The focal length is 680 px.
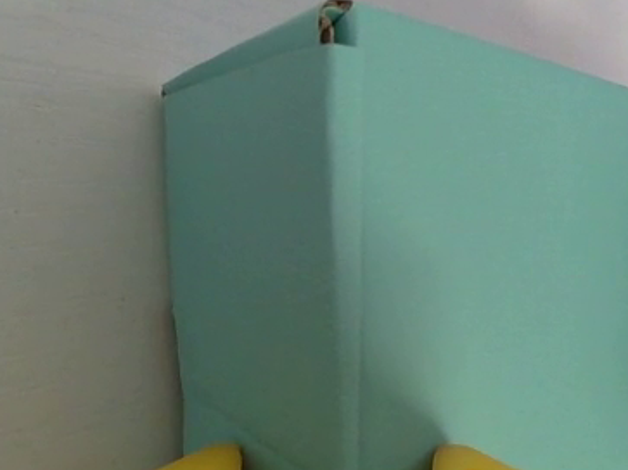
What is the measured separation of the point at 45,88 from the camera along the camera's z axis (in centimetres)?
9.5

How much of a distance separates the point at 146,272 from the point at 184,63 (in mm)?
36

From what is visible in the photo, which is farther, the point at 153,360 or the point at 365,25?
the point at 153,360

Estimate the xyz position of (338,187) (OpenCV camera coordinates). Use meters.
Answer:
(0.003, -0.006, 0.081)

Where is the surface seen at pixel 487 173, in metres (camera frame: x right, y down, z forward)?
(0.027, -0.009, 0.104)

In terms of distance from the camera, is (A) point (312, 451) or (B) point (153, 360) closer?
(A) point (312, 451)

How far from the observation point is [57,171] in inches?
3.80

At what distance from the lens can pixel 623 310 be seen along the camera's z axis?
5.57 inches

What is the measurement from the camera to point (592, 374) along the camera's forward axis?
13.2 cm

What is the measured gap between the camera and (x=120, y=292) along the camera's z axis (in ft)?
0.346

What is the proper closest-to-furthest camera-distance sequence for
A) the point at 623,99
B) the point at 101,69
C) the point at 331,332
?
the point at 331,332 → the point at 101,69 → the point at 623,99

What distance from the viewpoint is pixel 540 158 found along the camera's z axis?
0.116 m

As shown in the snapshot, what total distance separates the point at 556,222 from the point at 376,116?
0.051 m

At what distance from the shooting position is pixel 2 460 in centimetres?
9.0

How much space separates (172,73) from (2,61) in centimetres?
2.9

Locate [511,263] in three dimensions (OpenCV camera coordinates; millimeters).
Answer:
(32, 5, 109)

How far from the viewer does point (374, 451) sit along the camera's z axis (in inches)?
3.33

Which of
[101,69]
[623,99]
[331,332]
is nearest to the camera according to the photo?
[331,332]

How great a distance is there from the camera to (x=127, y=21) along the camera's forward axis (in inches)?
4.15

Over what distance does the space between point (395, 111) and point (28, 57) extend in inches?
1.97

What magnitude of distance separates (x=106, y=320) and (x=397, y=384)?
4.5 centimetres

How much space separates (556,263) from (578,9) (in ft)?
0.744

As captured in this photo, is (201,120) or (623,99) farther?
(623,99)
